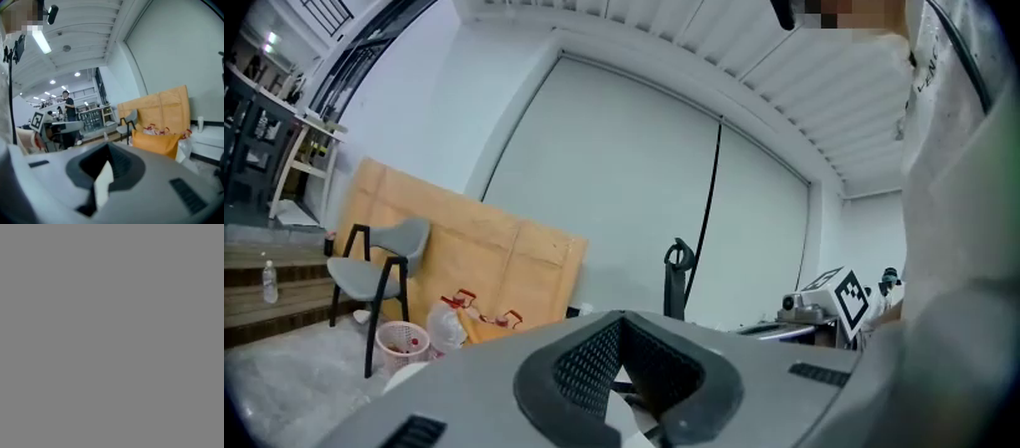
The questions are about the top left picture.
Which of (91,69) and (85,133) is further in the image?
(91,69)

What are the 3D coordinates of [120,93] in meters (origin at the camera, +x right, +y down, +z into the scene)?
(0.281, -0.602, 2.078)

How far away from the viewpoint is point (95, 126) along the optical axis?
2818mm

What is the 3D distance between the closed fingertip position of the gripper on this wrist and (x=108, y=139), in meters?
1.828

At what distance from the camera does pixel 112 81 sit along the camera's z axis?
7.773 ft

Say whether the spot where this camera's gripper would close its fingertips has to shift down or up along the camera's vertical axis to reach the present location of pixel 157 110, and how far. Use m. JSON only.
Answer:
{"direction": "up", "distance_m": 0.078}

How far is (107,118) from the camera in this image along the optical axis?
3540 mm

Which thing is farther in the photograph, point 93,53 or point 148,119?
point 93,53

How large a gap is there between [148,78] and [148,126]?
0.957 meters

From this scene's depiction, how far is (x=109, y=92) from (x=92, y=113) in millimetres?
1287

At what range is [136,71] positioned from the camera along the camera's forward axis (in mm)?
1298

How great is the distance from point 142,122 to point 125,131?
0.461 meters

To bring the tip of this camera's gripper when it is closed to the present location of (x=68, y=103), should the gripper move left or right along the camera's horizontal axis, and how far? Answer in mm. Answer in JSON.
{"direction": "left", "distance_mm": 1273}

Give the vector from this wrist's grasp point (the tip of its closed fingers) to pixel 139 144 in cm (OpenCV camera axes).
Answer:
(20.3, 17.5, 30.2)

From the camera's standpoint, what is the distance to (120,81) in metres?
1.869

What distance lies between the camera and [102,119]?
2608mm

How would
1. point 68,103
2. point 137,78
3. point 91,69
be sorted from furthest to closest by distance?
point 91,69, point 68,103, point 137,78

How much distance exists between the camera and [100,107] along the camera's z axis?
8.074ft

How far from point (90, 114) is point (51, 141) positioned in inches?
104.93

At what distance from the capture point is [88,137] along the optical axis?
1941mm

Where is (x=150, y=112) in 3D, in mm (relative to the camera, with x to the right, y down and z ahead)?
(702, 23, 1126)

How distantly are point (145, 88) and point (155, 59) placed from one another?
625 mm

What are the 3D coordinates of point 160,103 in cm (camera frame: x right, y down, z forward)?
(73.9, -12.4, 87.5)

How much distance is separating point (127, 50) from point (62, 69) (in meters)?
2.201

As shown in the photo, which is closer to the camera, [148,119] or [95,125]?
[148,119]

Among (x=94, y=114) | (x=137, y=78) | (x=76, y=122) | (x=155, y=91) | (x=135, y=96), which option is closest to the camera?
(x=76, y=122)

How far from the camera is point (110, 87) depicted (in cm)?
279.6
